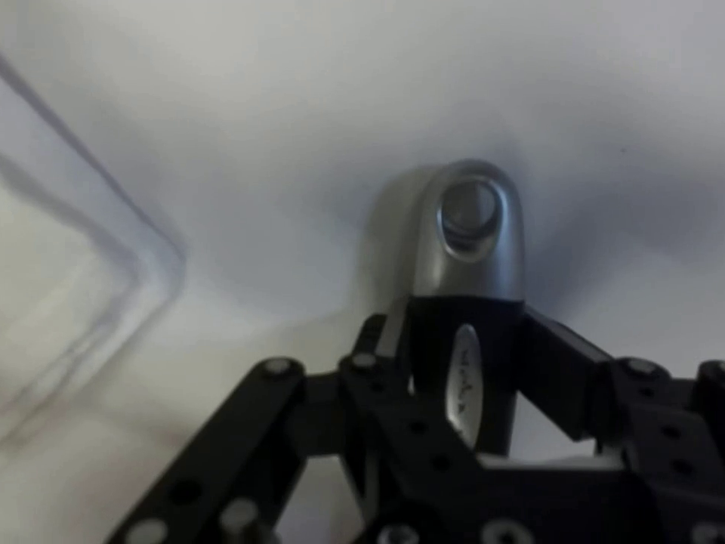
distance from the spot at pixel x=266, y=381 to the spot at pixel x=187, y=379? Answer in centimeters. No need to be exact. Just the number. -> 7
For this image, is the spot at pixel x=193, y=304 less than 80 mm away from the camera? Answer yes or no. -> No
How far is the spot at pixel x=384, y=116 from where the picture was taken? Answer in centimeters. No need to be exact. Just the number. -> 15
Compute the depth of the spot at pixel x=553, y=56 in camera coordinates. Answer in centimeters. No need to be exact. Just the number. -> 14
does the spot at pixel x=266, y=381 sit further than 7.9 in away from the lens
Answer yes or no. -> No
